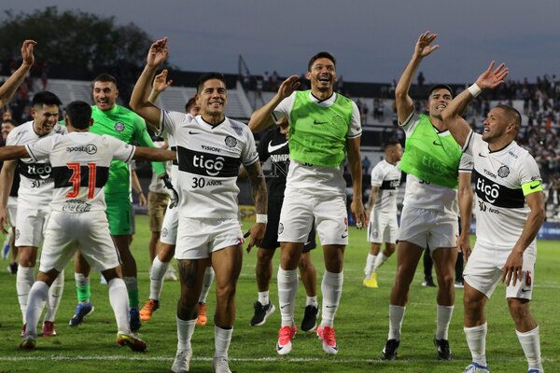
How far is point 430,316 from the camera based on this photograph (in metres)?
12.4

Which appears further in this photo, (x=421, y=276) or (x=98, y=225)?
(x=421, y=276)

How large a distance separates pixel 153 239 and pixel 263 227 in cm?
735

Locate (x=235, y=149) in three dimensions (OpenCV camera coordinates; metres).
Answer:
(-0.37, -0.31, 7.96)

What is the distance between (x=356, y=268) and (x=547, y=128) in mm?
38139

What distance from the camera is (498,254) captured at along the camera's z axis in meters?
7.69

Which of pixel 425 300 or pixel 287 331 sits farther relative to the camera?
pixel 425 300

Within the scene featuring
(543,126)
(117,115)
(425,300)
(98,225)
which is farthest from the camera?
(543,126)

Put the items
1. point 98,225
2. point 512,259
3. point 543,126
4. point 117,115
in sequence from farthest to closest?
point 543,126 → point 117,115 → point 98,225 → point 512,259

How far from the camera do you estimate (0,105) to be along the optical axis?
8.09 meters

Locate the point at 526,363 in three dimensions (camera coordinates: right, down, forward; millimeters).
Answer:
(2279, 1633, 8836)

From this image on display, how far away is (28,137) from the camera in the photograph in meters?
9.95

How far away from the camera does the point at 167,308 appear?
40.9 ft

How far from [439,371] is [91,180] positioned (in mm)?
3514

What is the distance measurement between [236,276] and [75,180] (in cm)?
184

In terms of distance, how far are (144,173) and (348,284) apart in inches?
1076

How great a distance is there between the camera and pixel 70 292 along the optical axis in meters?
13.9

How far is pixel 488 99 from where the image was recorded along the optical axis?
62031 mm

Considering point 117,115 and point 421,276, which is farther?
point 421,276

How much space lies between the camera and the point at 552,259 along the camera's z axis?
82.8 feet

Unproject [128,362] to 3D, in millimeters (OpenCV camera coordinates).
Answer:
(-1331, 1544, 8398)

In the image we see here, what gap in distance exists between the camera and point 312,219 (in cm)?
944

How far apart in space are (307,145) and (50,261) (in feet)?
8.63
